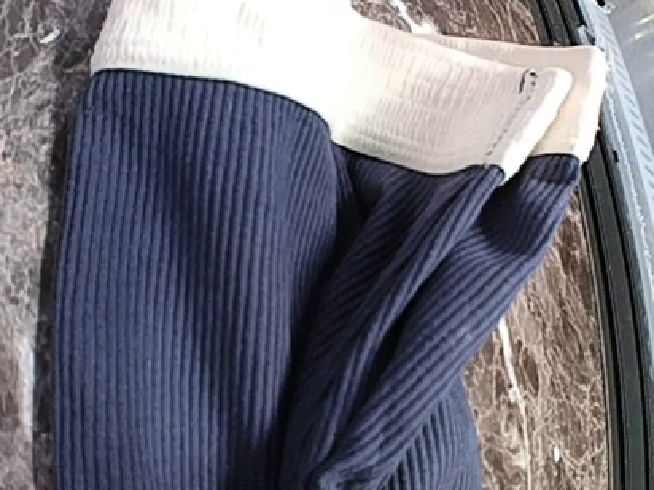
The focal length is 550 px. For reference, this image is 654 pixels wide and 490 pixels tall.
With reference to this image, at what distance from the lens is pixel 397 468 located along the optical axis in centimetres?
9.9

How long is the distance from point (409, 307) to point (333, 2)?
65 mm

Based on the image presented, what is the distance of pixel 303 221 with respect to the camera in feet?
0.366

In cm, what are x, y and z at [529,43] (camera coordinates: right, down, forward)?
(10.3, -10.2, 25.2)

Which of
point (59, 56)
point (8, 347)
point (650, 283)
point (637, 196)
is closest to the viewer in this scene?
point (8, 347)

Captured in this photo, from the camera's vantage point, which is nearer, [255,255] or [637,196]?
[255,255]

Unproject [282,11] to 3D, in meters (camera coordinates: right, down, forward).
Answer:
(-0.009, -0.046, 0.100)

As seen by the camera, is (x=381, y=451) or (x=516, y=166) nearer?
(x=381, y=451)

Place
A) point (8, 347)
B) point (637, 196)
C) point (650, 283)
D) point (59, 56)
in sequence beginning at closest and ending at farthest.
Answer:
point (8, 347), point (59, 56), point (650, 283), point (637, 196)

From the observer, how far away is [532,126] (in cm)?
11.8

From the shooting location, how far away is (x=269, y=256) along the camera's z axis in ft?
0.331

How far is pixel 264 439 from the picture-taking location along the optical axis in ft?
0.316

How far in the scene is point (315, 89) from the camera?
0.354 feet

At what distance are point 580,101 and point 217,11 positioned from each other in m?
0.086

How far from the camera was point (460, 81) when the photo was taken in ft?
0.438

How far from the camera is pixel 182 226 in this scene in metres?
0.098

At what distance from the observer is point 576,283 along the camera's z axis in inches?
8.13

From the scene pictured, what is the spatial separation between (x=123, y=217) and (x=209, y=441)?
44 mm

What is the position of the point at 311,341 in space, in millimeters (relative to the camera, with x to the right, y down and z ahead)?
(-3, 19, 107)

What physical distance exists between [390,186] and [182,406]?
6.9 centimetres

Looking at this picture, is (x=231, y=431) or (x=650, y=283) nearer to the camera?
(x=231, y=431)

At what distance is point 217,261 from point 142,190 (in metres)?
0.019
